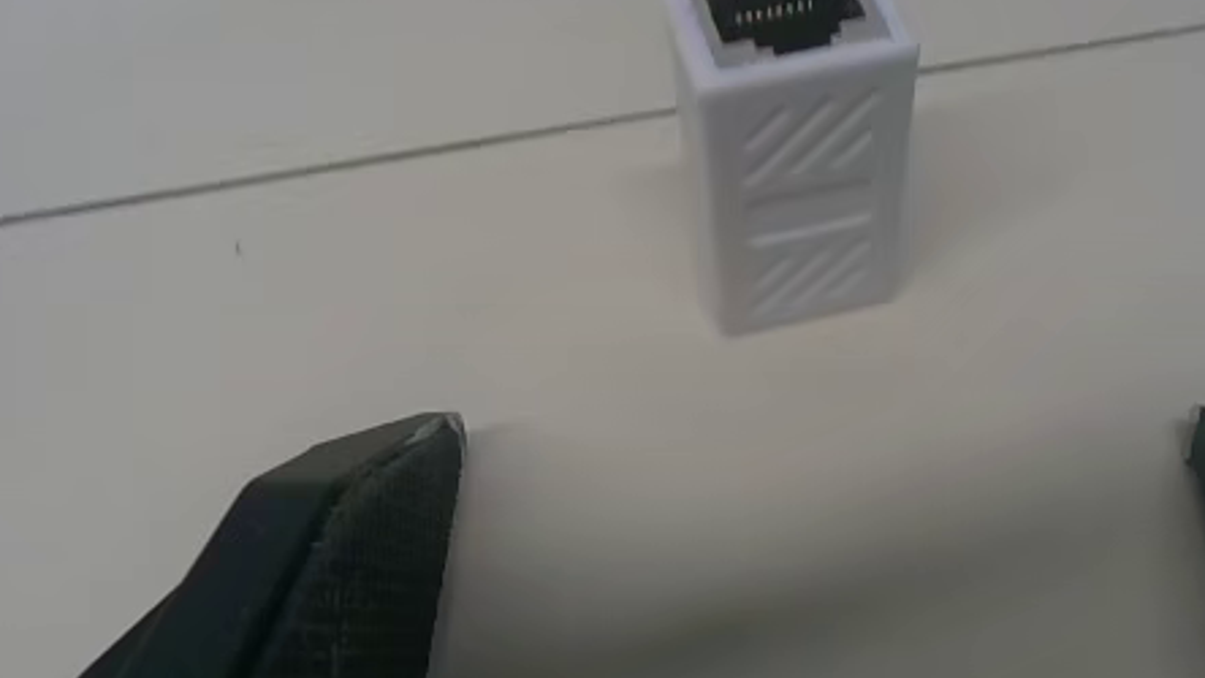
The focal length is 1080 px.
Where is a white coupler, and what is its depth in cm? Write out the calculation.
Location: (793, 139)
Endpoints: (697, 156), (911, 118)
Span in the image = √((911 − 697)² + (156 − 118)²) = 217 px
Actual span ≈ 2.1 cm
Depth = focal length × actual span ÷ span in the image = 1080 × 2.1 ÷ 217 = 10.5 cm
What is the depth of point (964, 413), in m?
0.111
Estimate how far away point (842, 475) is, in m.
0.108
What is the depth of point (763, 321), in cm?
11.8
